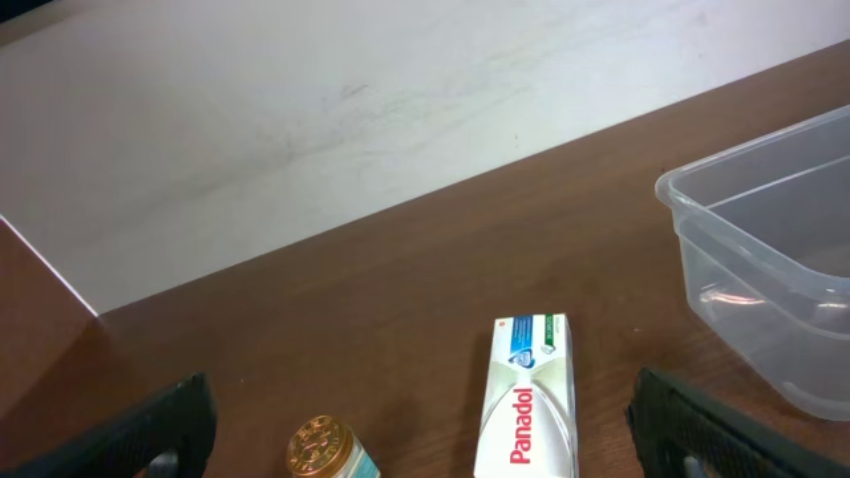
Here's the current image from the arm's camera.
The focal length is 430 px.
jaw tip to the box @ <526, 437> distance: 0.166 m.
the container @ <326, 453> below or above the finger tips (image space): Below.
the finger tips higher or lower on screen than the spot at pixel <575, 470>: Higher.
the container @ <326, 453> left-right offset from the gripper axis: Left 0.052 m.
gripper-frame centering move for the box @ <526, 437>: Right 0.056 m, then down 0.127 m.
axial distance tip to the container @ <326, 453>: 0.085 m.
